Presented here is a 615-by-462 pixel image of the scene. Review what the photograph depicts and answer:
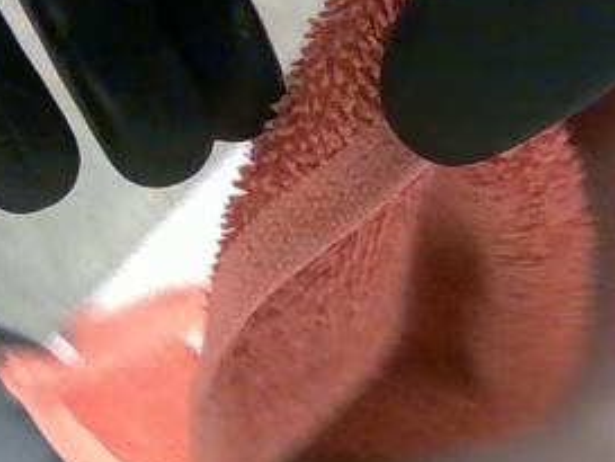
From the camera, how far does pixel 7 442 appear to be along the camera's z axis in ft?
0.66

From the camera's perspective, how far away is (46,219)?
25.30 inches

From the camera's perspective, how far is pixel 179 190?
2.233ft

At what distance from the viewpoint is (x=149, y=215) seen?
67.2 cm

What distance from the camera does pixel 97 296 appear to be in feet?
2.17

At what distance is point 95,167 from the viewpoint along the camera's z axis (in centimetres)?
65.4

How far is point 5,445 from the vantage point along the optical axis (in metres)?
0.20
